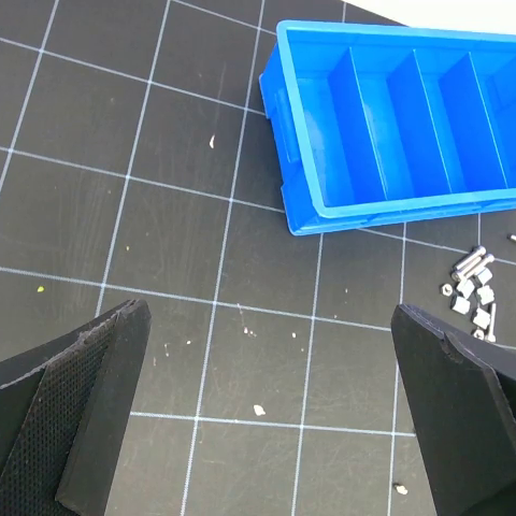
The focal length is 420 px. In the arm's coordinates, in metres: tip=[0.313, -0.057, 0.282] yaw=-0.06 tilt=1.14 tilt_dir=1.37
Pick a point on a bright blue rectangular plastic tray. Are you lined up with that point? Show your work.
Bright blue rectangular plastic tray: pixel (403, 124)
Where the gripper would land if lowered vertically: (187, 345)
Gap right in the image: about 0.240 m
Gap up in the image: about 0.264 m
Image right, in the arm's axes = (cos(yaw), sin(yaw)) = (cos(-0.06), sin(-0.06)) = (0.998, -0.060)
Image up, in the arm's axes = (-sin(yaw), cos(yaw)) = (0.060, 0.998)
Move = gap right * image right + gap up * image up = 0.240 * (0.998, -0.060) + 0.264 * (0.060, 0.998) = (0.255, 0.249) m
New position = tip + move = (0.313, -0.057) + (0.255, 0.249) = (0.568, 0.192) m
Length of the move = sqrt(0.255^2 + 0.249^2) = 0.356 m
Lined up (within 0.02 m)? 0.356 >= 0.02, so no
